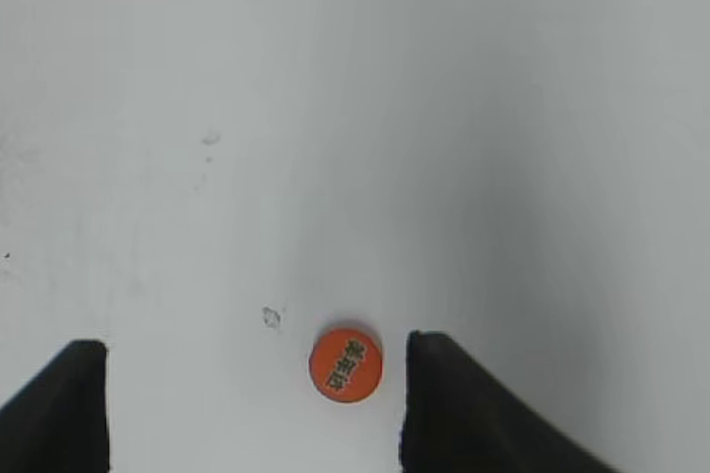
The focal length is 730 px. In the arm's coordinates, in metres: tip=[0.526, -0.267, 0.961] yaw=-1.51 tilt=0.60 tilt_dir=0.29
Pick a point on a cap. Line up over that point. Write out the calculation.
Cap: pixel (345, 362)
Going straight down, the gripper lands at: (316, 370)
Gap right in the image ~ 0.011 m
Gap up in the image ~ 0.002 m
Image right, in the arm's axes = (cos(yaw), sin(yaw)) = (cos(-1.51), sin(-1.51)) = (0.061, -0.998)
Image up, in the arm's axes = (-sin(yaw), cos(yaw)) = (0.998, 0.061)
Move = gap right * image right + gap up * image up = 0.011 * (0.061, -0.998) + 0.002 * (0.998, 0.061) = (0.003, -0.011) m
New position = tip + move = (0.526, -0.267) + (0.003, -0.011) = (0.529, -0.278) m
Distance to move = sqrt(0.003**2 + (-0.011)**2) = 0.011 m
Lined up to begin with (within 0.02 m)? 0.011 < 0.02, so yes
